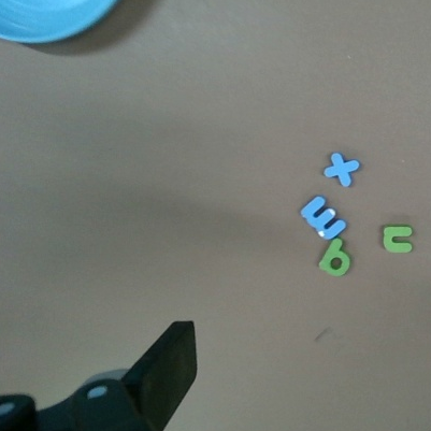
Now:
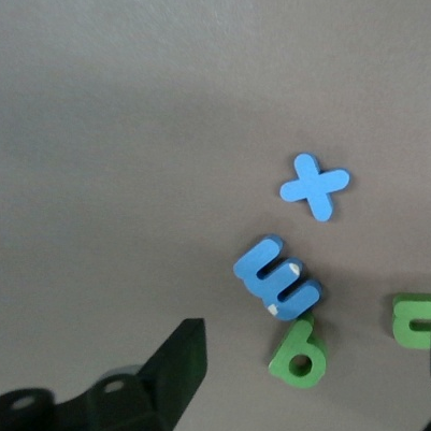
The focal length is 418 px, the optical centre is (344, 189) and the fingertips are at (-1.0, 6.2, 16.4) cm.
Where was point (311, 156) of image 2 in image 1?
[339, 154]
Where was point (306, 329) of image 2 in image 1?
[339, 243]
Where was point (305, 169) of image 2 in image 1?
[337, 160]
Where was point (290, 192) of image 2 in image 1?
[329, 172]
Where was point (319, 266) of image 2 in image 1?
[345, 210]
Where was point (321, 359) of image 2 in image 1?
[347, 260]
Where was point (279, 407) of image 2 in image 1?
[325, 288]
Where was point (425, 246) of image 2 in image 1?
[399, 199]
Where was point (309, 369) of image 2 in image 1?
[340, 265]
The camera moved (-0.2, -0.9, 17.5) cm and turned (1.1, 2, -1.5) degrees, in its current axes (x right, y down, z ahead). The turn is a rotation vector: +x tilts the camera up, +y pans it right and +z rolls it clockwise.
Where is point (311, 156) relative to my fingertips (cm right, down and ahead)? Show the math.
Same point in image 1: (339, 154)
Lens distortion: small
Corrected for the turn = (339, 154) rotated by (-1.1, -2, 1.5) degrees = (325, 162)
Disparity in x = 325 - 311 = 14 px
Pixels from centre = 325 - 344 = -19 px
Depth = (focal length * move right - pixels from centre * move ahead) / disparity = (418 * (-0.2) - (-19) * 17.5) / 14 = (-83.6 - (-332.5)) / 14 = 248.9 / 14 = 17.8 cm
Right of the camera = (x - centre x) * depth / focal length = (311 - 344) * 17.8 / 418 = -1.4 cm
Down from the camera = (y - centre y) * depth / focal length = (156 - 189) * 17.8 / 418 = -1.4 cm
From the fingertips = (right, down, depth) - fingertips = (-1.4, -1.4, 17.8) - (-1.0, 6.2, 16.4) = (-0.4, -7.6, 1.4) cm
Would the fingertips close on that exact spot? no
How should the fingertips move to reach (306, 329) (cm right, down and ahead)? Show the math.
Same point in image 1: (339, 243)
Lens distortion: small
Corrected for the turn = (339, 243) rotated by (-1.1, -2, 1.5) degrees = (323, 251)
Disparity in y = 251 - 329 = -78 px
Pixels from centre = 251 - 189 = 62 px
Depth = (focal length * move down - pixels from centre * move ahead) / disparity = (418 * (-0.9) - 62 * 17.5) / (-78) = (-376.2 - 1085) / (-78) = -1461.2 / (-78) = 18.7 cm
Right of the camera = (x - centre x) * depth / focal length = (306 - 344) * 18.7 / 418 = -1.7 cm
Down from the camera = (y - centre y) * depth / focal length = (329 - 189) * 18.7 / 418 = 6.3 cm
From the fingertips = (right, down, depth) - fingertips = (-1.7, 6.3, 18.7) - (-1.0, 6.2, 16.4) = (-0.7, 0.1, 2.3) cm
Would the fingertips close on that exact spot? no
